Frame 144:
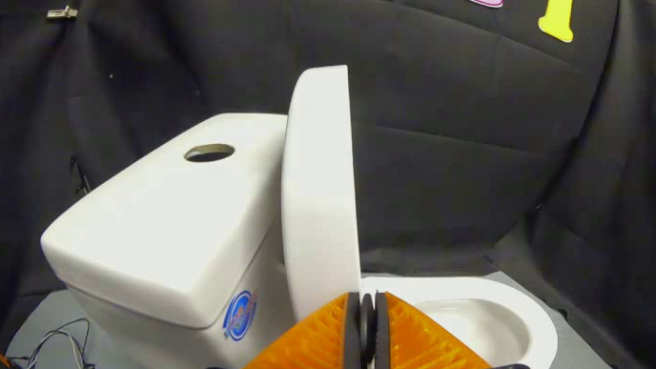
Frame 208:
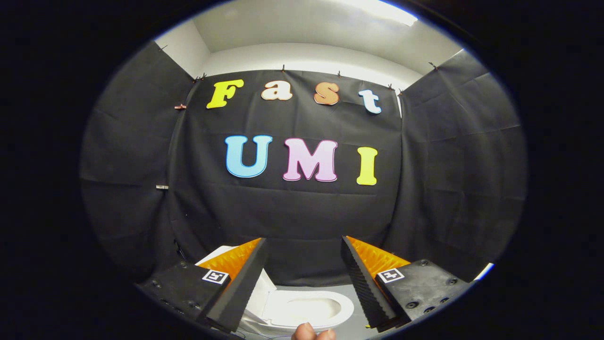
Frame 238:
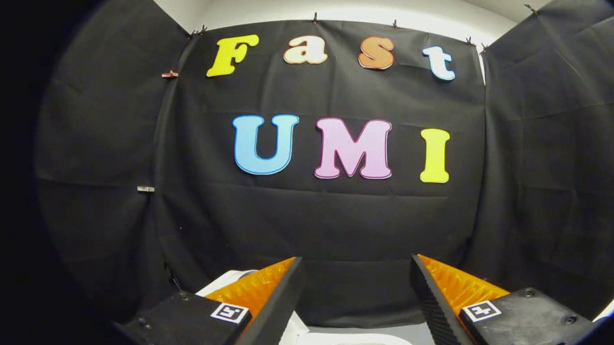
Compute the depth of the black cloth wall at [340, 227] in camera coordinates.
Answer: The depth is 93.9 cm.
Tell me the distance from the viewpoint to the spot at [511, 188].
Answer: Roughly 70.6 cm.
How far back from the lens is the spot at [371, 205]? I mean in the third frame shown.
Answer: I'd say 93.3 cm.
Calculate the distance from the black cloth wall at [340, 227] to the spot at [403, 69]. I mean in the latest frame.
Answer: Looks like 96.3 cm.
